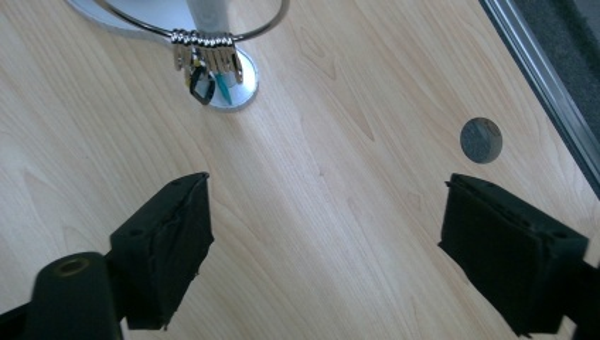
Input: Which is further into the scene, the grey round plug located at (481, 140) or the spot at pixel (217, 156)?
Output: The grey round plug located at (481, 140) sits farther back.
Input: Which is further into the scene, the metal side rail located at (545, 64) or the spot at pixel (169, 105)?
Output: The metal side rail located at (545, 64) sits farther back.
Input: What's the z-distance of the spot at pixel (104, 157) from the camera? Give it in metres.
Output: That's 0.268m.
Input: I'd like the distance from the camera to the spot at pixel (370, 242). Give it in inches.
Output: Approximately 11.7in.
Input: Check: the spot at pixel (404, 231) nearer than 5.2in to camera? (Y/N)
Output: N
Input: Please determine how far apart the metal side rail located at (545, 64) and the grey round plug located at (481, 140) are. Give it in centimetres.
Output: Roughly 97.6cm.
